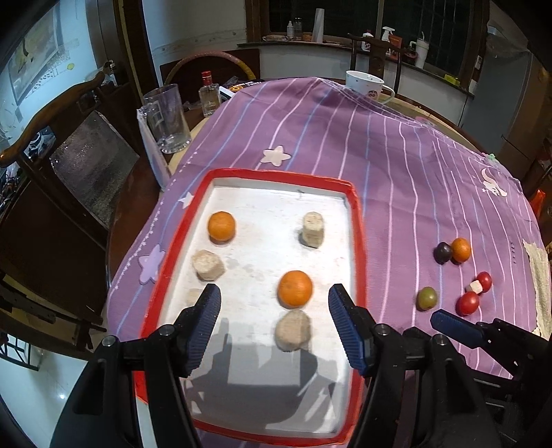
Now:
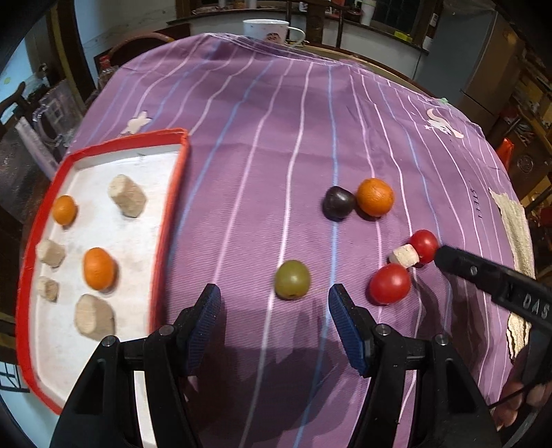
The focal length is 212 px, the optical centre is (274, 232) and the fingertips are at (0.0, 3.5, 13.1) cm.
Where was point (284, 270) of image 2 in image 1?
[424, 292]
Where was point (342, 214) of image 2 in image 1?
[445, 260]
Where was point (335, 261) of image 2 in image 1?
[442, 288]
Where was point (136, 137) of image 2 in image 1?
[302, 176]
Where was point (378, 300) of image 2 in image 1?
[462, 312]
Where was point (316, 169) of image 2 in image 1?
[427, 227]
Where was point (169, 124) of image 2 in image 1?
[314, 167]
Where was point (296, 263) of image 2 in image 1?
[430, 288]
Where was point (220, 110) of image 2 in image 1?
[355, 165]
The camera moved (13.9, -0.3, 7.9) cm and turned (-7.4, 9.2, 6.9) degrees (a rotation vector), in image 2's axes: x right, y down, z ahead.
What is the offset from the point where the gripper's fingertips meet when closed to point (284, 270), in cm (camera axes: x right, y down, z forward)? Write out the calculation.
In image 1: (424, 292)
Lens distortion: too large to triangulate
Depth by eye: about 14.2 cm
Right of the camera = (x - centre x) * depth / focal length = (284 - 274) * 14.2 / 212 = 0.7 cm
Down from the camera = (y - centre y) * depth / focal length = (270 - 232) * 14.2 / 212 = 2.5 cm
From the fingertips = (right, down, depth) - fingertips = (0.7, 2.5, 14.2) - (0.0, 3.5, 13.1) = (0.7, -1.0, 1.1) cm
Is that point where the fingertips would close? maybe
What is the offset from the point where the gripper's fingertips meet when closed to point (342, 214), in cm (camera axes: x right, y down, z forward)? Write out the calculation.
In image 1: (445, 260)
Lens distortion: too large to triangulate
Depth by eye: about 17.4 cm
Right of the camera: about 5.8 cm
Down from the camera: about -1.5 cm
From the fingertips = (right, down, depth) - fingertips = (5.8, -1.5, 17.4) - (0.0, 3.5, 13.1) = (5.8, -5.0, 4.3) cm
Is that point where the fingertips would close? no
